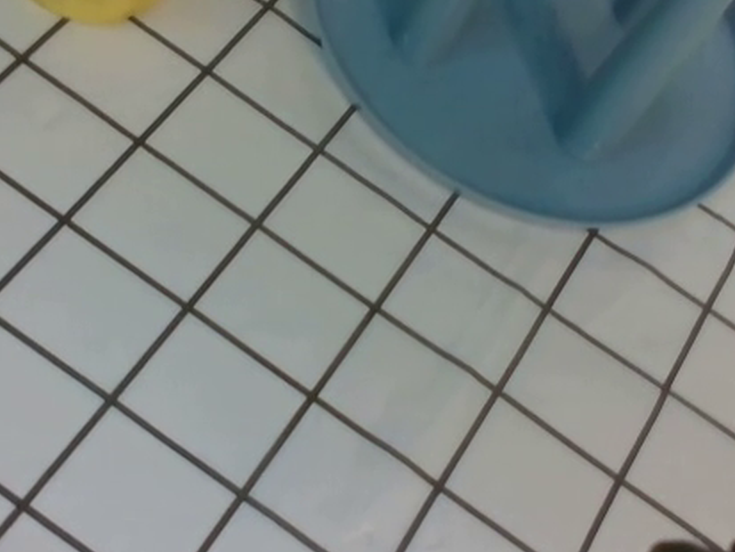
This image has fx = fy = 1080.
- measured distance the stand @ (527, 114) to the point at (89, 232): 173 mm.
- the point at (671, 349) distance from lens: 388 mm.
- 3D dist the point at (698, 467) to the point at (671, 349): 43 mm.
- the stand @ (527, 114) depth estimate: 417 mm.
